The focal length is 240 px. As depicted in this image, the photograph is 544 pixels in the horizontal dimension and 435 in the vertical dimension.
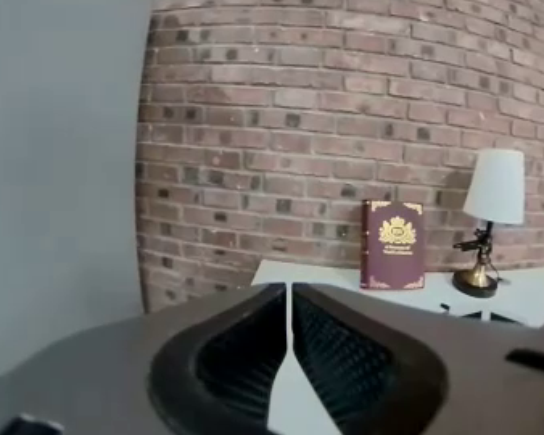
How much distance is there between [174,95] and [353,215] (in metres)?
0.613

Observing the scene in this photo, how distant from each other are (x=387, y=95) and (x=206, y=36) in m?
0.534

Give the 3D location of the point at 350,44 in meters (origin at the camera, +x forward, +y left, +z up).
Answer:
(0.507, -0.207, 0.445)

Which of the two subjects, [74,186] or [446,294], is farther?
[446,294]

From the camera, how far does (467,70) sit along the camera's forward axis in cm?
47.8

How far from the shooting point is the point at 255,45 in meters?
0.540

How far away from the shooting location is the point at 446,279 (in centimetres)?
62.6

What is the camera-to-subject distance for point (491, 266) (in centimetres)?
63.3

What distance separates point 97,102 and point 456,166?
0.929 metres

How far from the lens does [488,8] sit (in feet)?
1.293

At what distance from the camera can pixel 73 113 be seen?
0.375m

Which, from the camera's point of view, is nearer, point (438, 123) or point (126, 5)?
point (126, 5)

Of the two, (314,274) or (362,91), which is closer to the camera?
(362,91)

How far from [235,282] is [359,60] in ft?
2.425

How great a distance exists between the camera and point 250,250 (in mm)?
725

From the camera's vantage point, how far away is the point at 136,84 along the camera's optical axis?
1.739 feet

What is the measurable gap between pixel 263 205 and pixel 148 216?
0.375m

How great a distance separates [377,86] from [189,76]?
527 mm

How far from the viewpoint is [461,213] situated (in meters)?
0.610

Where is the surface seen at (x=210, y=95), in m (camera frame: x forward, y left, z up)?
(0.600, 0.176, 0.329)

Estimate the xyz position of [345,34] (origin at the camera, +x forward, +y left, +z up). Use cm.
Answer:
(50.0, -19.5, 47.2)
